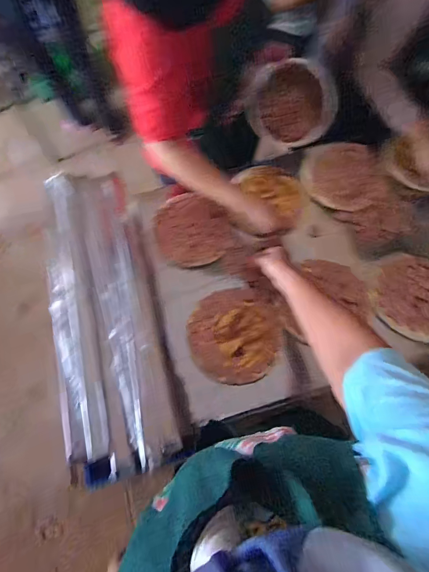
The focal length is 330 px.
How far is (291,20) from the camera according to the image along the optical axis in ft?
3.52

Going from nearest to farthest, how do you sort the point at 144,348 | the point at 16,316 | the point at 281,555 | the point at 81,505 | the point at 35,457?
the point at 281,555 < the point at 144,348 < the point at 81,505 < the point at 35,457 < the point at 16,316

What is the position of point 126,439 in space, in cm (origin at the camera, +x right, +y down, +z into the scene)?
(-14.4, 25.0, 54.1)

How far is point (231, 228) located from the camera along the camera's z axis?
0.84 m

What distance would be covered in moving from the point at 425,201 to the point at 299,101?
1.337 ft

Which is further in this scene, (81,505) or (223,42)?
(81,505)

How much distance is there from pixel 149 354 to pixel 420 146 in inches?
31.60

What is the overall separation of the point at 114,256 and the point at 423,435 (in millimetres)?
579

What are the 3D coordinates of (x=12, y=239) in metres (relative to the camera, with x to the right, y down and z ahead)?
(-1.224, -0.282, 2.007)

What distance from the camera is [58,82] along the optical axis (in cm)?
184.3

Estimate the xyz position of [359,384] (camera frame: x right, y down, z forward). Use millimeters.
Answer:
(159, 108, 364)

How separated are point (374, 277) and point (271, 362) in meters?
0.31

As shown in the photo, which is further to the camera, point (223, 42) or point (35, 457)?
point (35, 457)

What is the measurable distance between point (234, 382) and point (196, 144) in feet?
1.77

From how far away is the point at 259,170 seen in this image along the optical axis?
86.5 cm

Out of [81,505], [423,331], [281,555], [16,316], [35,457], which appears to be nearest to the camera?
[281,555]

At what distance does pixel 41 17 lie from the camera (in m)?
1.56

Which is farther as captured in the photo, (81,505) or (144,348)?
(81,505)

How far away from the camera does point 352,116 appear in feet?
2.68

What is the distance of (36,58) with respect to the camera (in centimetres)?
169.6

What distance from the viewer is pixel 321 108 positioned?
817mm

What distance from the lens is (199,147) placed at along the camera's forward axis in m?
0.77

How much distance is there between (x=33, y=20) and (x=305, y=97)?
60.00 inches
